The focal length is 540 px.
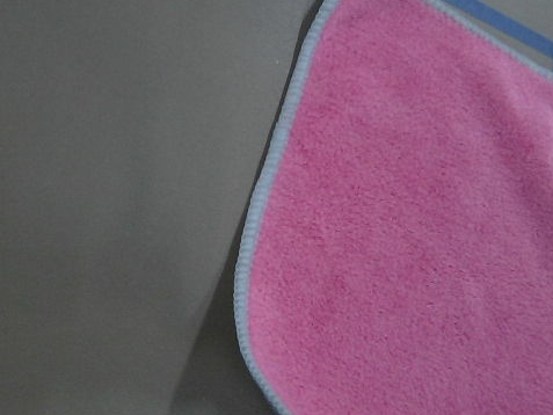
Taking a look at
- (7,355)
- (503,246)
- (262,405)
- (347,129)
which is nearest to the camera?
(7,355)

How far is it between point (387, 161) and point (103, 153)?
120mm

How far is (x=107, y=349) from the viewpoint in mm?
188

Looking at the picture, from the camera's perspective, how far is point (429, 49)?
255 mm

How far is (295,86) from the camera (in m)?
0.23

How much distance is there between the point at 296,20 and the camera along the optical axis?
0.765ft

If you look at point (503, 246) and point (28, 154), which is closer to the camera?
point (28, 154)

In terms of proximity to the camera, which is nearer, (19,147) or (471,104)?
(19,147)

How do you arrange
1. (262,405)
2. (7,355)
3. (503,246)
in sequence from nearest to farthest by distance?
1. (7,355)
2. (262,405)
3. (503,246)

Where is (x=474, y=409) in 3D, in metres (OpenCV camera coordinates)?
(0.085, 0.087, 0.237)

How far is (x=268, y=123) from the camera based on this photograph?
222 millimetres

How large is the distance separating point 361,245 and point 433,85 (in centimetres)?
8.6

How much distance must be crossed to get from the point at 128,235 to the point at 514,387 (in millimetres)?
182

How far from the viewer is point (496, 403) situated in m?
0.24

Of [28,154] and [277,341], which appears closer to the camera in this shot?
[28,154]

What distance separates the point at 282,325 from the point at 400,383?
0.06 meters

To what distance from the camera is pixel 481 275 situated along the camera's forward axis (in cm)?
24.7

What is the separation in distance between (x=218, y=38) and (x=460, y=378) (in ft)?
0.58

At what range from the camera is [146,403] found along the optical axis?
0.626ft

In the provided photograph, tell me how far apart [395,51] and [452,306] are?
0.386 ft

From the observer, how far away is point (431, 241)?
240 millimetres

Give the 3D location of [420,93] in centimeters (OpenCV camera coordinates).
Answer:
(6.6, -5.3, 24.9)

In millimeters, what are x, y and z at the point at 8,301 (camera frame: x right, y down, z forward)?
(-89, 32, 178)
